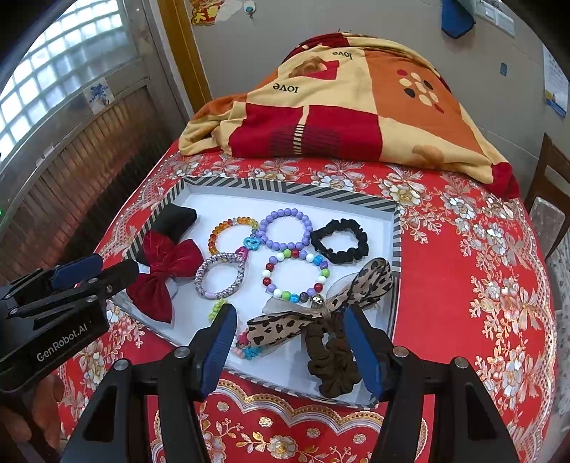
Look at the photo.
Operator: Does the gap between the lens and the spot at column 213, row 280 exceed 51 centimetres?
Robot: no
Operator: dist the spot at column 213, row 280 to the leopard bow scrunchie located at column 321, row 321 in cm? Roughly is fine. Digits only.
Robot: 13
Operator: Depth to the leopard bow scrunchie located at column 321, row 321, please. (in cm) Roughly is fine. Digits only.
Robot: 19
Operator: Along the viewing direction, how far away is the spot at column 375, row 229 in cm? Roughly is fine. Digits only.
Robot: 26
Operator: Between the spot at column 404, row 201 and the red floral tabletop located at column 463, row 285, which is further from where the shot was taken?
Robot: spot at column 404, row 201
